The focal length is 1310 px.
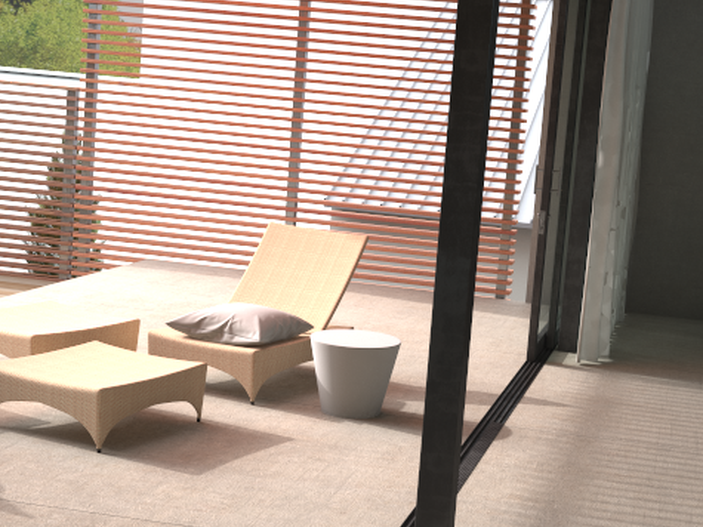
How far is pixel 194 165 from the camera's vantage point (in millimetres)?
18468

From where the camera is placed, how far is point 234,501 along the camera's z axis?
541 centimetres

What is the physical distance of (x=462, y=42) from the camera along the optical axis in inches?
172

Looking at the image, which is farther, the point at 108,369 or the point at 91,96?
the point at 91,96

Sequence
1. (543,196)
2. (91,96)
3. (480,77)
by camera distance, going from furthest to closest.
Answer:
(91,96)
(543,196)
(480,77)

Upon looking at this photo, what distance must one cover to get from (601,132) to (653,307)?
2.80 m

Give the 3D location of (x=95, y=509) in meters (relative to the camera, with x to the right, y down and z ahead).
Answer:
(-0.98, 0.95, 5.22)

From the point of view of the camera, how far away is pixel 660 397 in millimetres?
7637

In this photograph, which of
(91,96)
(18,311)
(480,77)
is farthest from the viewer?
(91,96)

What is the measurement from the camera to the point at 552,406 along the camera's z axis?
7253 mm

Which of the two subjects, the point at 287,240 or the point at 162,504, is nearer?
the point at 162,504

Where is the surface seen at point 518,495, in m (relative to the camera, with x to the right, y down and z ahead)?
(0.72, 1.00, 5.62)

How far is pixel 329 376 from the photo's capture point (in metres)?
6.77

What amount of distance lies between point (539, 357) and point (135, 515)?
13.1 ft

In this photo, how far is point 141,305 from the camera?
377 inches

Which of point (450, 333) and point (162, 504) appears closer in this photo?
point (450, 333)

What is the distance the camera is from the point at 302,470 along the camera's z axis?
5.88 metres

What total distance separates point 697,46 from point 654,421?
14.1 feet

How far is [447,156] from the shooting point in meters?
4.43

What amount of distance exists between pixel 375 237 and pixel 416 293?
2.15 feet

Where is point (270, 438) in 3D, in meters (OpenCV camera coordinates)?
(-0.38, 0.84, 6.35)

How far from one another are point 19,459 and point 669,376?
4.21 metres

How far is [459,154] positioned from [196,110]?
7.39m
